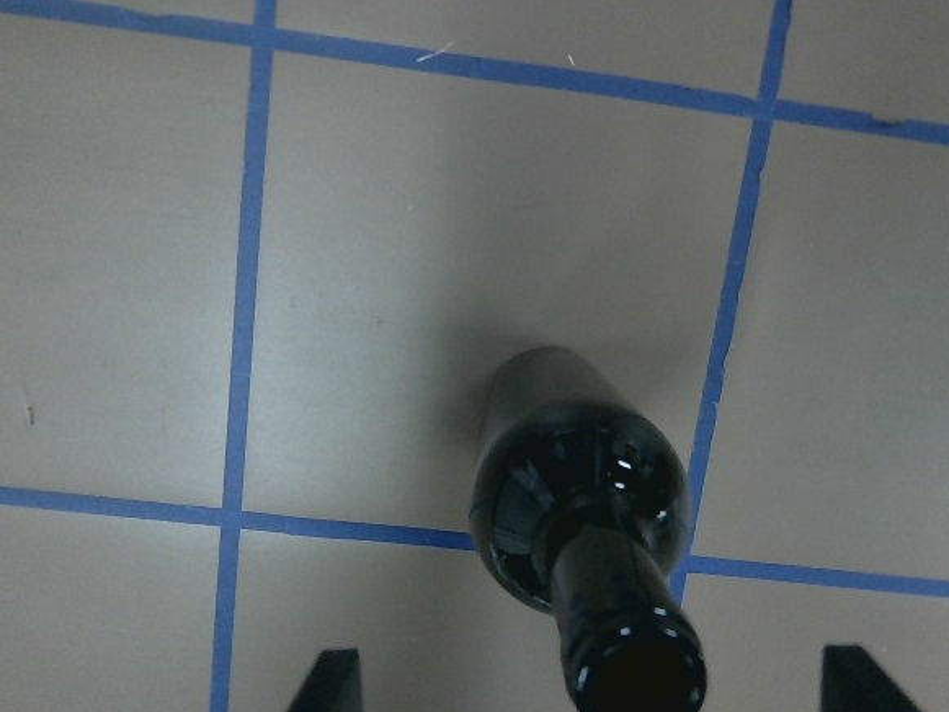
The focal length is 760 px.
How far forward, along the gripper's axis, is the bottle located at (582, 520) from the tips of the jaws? About 0.053 metres
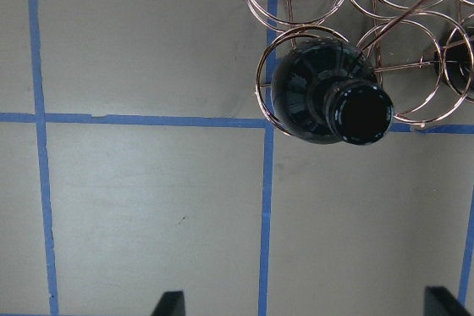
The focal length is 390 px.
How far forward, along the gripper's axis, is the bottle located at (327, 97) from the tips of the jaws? About 0.039 metres
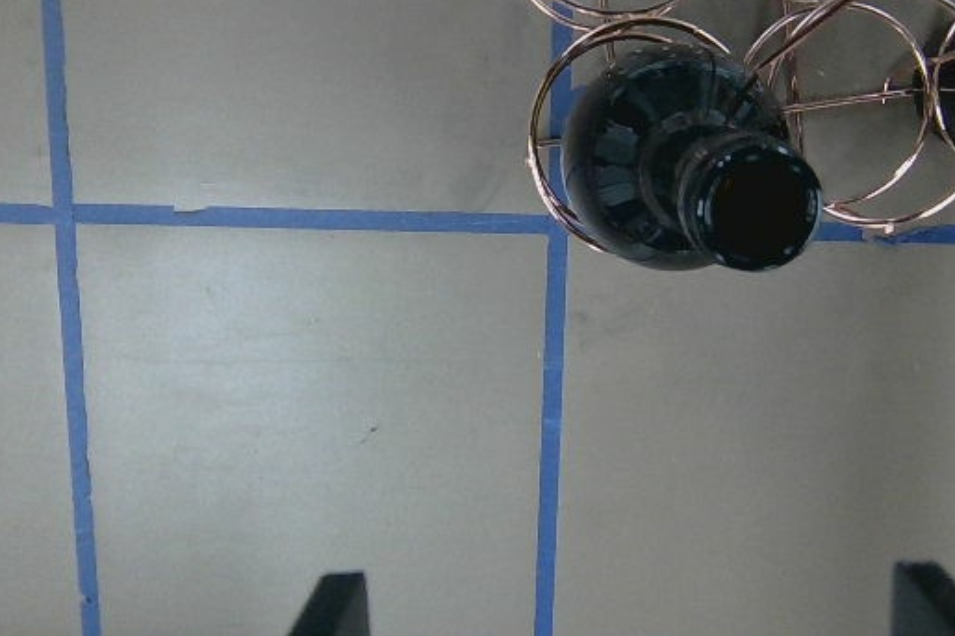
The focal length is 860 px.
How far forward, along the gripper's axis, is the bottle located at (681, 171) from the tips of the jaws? About 0.049 metres
